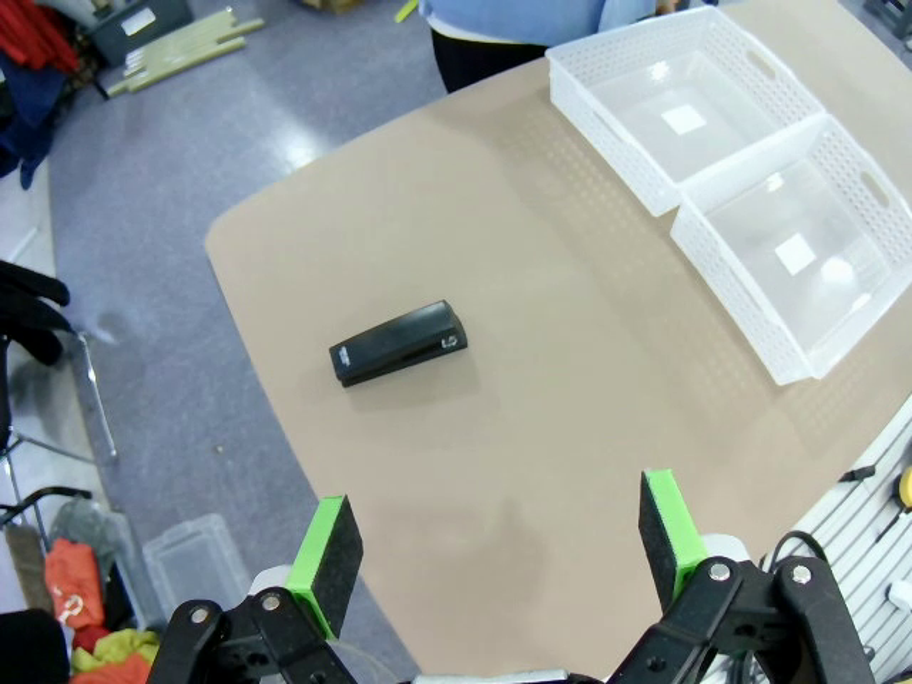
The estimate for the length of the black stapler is 11.5 centimetres.
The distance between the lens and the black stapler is 42.7 centimetres.
